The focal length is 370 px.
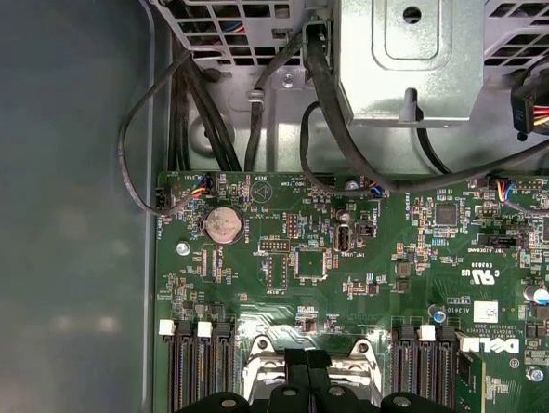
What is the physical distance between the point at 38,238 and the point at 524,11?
0.674ft

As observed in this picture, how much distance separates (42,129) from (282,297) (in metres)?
0.14

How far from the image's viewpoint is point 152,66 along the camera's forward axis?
0.20 m

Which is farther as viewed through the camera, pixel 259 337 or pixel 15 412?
pixel 259 337

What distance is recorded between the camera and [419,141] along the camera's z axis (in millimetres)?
208

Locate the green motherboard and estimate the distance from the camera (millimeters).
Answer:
[372,260], 203 millimeters

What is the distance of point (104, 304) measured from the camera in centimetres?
16.2

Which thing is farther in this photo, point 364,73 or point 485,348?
point 485,348

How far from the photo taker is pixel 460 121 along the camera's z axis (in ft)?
0.40

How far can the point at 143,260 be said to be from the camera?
20.2cm

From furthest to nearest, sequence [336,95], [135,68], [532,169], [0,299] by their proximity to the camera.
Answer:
1. [532,169]
2. [135,68]
3. [336,95]
4. [0,299]

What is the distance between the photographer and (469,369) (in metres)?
0.18

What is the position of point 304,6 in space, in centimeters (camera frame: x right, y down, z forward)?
(1.2, -8.3, 15.1)

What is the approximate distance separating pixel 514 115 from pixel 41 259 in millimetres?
204

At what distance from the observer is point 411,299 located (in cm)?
20.1

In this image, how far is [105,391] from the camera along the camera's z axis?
0.533ft

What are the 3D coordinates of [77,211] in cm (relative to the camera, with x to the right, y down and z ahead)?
(-7.6, 0.2, 14.2)

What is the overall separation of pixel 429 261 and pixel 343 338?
0.06 meters
